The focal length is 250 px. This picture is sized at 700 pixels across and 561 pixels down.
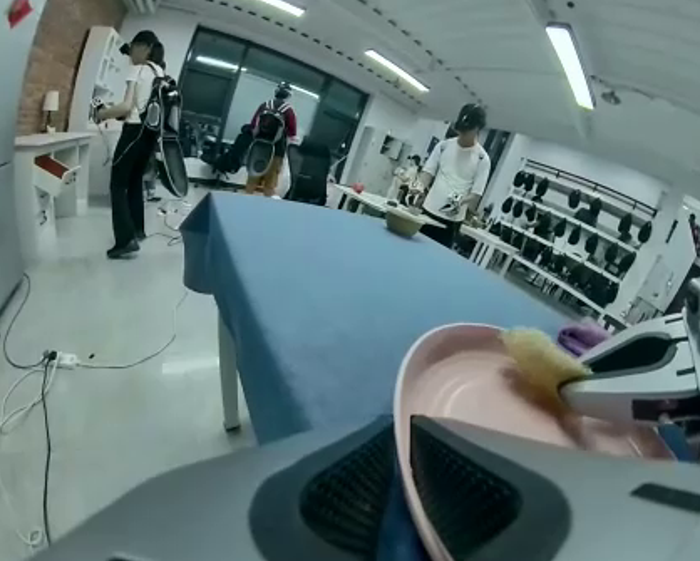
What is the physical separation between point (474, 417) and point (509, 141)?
4.99m

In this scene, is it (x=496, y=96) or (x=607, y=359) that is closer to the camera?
(x=607, y=359)

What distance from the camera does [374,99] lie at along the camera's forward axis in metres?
4.33

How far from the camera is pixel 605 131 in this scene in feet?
6.51

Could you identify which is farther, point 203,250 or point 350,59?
point 350,59

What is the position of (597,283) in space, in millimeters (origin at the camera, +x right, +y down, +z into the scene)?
(2817, 15, 2072)

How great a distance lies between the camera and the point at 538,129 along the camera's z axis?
298.2 centimetres

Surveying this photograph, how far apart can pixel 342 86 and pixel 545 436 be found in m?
5.64

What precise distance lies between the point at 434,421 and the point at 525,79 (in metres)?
3.79

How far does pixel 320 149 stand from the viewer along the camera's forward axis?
241.1 centimetres

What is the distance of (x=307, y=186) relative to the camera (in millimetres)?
2271

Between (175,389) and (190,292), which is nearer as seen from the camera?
(175,389)

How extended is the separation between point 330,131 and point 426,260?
198.78 inches

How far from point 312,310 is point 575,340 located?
40.5 centimetres

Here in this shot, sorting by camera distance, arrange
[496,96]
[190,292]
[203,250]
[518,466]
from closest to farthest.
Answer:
1. [518,466]
2. [203,250]
3. [190,292]
4. [496,96]

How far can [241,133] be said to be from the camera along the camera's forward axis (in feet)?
12.31

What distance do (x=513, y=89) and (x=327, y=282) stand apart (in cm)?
397.7

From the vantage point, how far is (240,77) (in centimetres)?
352.4

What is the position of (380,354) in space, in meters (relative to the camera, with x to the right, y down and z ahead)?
(0.023, 0.057, 0.188)

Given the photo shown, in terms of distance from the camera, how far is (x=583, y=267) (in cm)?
221.7

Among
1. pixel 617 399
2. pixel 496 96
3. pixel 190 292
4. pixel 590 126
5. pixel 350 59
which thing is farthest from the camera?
pixel 350 59

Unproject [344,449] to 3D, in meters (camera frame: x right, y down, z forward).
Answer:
(-0.004, 0.059, 0.079)

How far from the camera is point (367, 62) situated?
12.294ft
